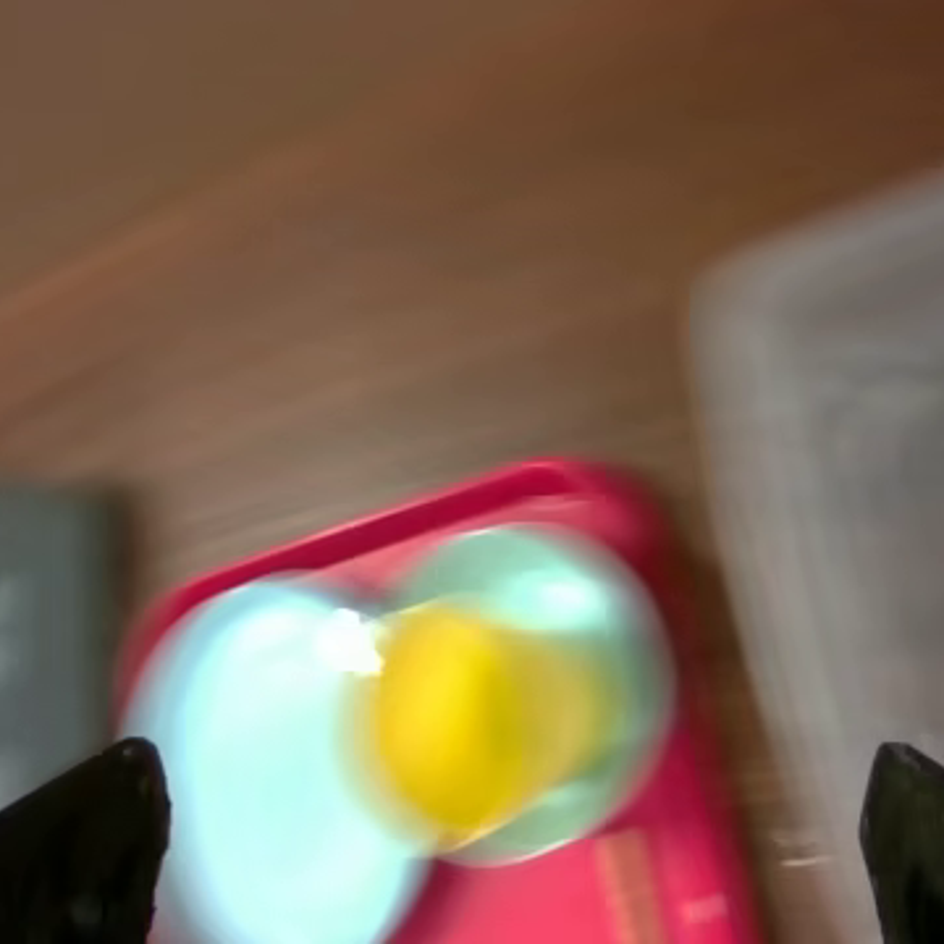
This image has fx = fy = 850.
Tell me the width of the yellow cup at x=489, y=693 in the real world.
Options: 6 inches | 4 inches | 3 inches
-> 3 inches
What distance separates the yellow cup at x=489, y=693 from the camera?
Options: 10 inches | 17 inches | 29 inches
-> 10 inches
